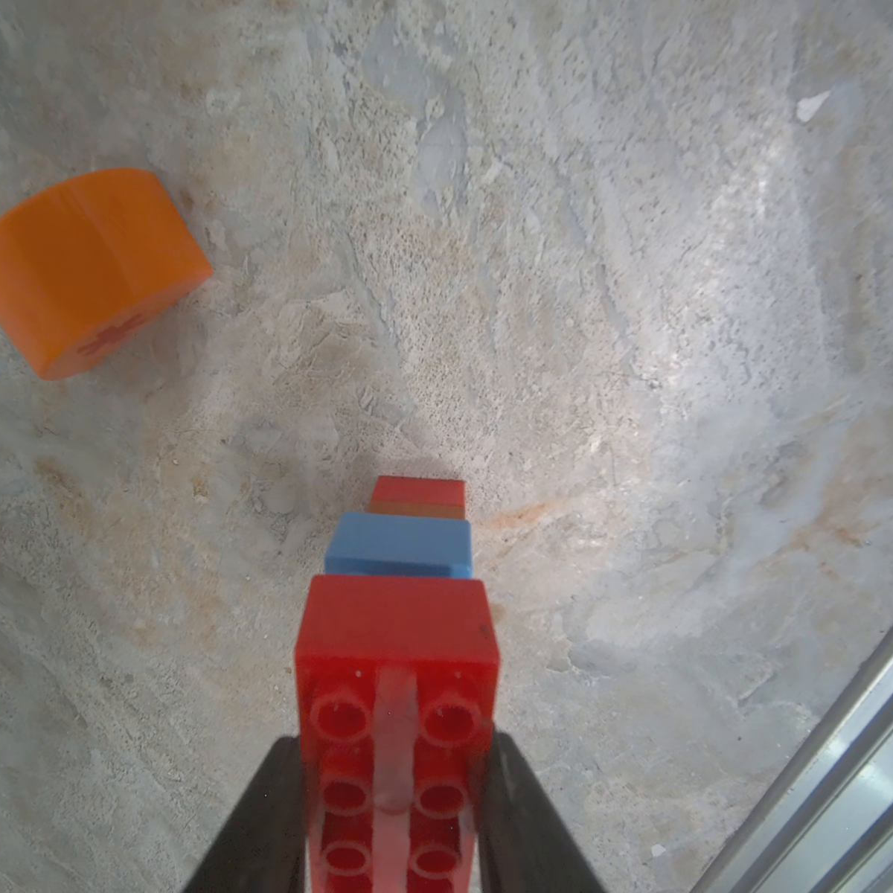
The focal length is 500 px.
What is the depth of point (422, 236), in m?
0.146
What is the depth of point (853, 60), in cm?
12.1
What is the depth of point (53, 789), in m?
0.273
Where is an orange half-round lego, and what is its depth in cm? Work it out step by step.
Location: (88, 258)
Endpoints: (1, 325), (170, 200)
Apparent size = sqrt((170 - 1)^2 + (325 - 200)^2) = 210 px
Physical size: about 5.6 cm
Depth = focal length * physical size / apparent size = 500 * 5.6 / 210 = 13.3 cm
